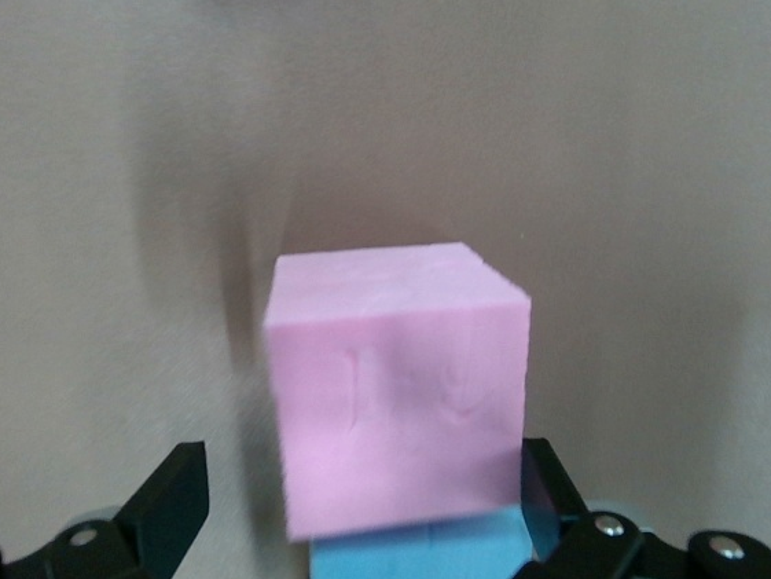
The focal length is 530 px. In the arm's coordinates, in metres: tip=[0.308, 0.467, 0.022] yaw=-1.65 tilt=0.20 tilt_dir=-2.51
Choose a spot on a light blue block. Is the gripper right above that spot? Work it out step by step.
Light blue block: pixel (476, 549)
Going straight down, the gripper lands at: (364, 448)
Gap right in the picture ≈ 0.028 m
Gap up in the picture ≈ -0.017 m
Picture right, in the arm's axes = (cos(yaw), sin(yaw)) = (cos(-1.65), sin(-1.65)) = (-0.079, -0.997)
Picture up, in the arm's axes = (-sin(yaw), cos(yaw)) = (0.997, -0.079)
Move = gap right × picture right + gap up × picture up = 0.028 × (-0.079, -0.997) + (-0.017) × (0.997, -0.079) = (-0.019, -0.027) m
Goal = tip + move = (0.308, 0.467) + (-0.019, -0.027) = (0.289, 0.440) m
Distance to move = √((-0.019)² + (-0.027)²) = 0.033 m
Lined up (within 0.02 m)? 0.033 ≥ 0.02, so no
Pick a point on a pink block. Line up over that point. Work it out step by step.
Pink block: pixel (397, 345)
Going straight down, the gripper lands at: (364, 448)
Gap right in the picture ≈ 0.006 m
Gap up in the picture ≈ 0.050 m
Picture right, in the arm's axes = (cos(yaw), sin(yaw)) = (cos(-1.65), sin(-1.65)) = (-0.079, -0.997)
Picture up, in the arm's axes = (-sin(yaw), cos(yaw)) = (0.997, -0.079)
Move = gap right × picture right + gap up × picture up = 0.006 × (-0.079, -0.997) + 0.050 × (0.997, -0.079) = (0.049, -0.010) m
Goal = tip + move = (0.308, 0.467) + (0.049, -0.010) = (0.357, 0.457) m
Distance to move = √(0.049² + (-0.010)²) = 0.050 m
Lined up before moving (within 0.02 m)? 0.050 ≥ 0.02, so no
